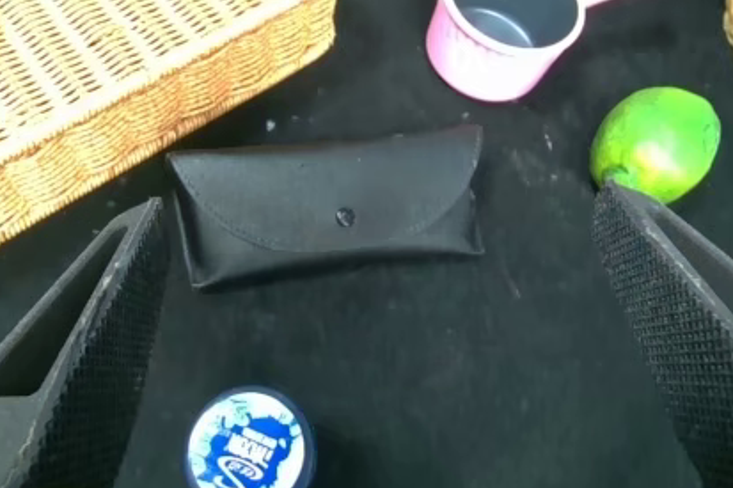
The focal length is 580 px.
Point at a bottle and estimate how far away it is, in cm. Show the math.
Location: (251, 456)
Opposite edges: (192, 427), (309, 486)
Span in pixels = √((309 - 192)² + (486 - 427)²) = 131 px
Real span ≈ 4.7 cm
Distance from the camera = focal length · real span / span in pixels = 580 · 4.7 / 131 = 20.8 cm
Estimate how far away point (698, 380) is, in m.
0.094
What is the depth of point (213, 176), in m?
0.294
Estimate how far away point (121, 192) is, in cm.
32.0
